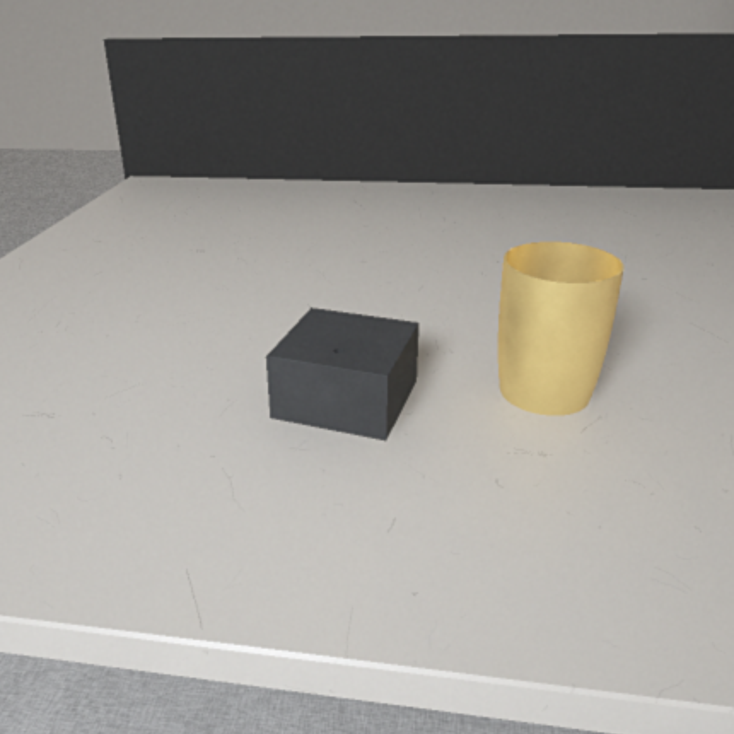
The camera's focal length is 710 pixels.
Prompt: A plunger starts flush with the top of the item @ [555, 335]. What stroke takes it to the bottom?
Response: 0.106 metres

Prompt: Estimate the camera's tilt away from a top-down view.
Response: 60 degrees

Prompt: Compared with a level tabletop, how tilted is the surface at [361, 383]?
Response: 90 degrees

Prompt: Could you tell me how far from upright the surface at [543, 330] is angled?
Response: 1 degree

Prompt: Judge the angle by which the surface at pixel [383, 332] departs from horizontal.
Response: 0 degrees

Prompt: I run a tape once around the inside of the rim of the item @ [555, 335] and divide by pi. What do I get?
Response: 0.083 metres

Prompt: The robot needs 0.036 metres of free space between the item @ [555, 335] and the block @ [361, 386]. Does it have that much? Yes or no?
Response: yes

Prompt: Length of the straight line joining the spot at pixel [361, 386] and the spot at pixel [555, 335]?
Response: 0.147 metres

